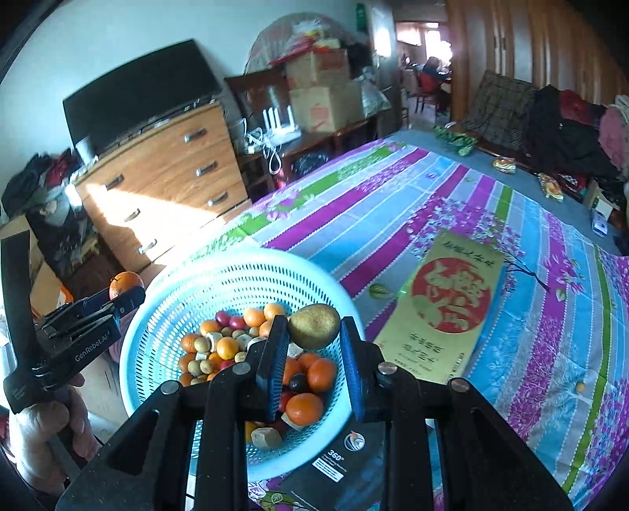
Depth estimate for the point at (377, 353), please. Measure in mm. 89 millimeters
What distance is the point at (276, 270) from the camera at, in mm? 389 millimeters
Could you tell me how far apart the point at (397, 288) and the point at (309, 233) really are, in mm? 246 millimeters
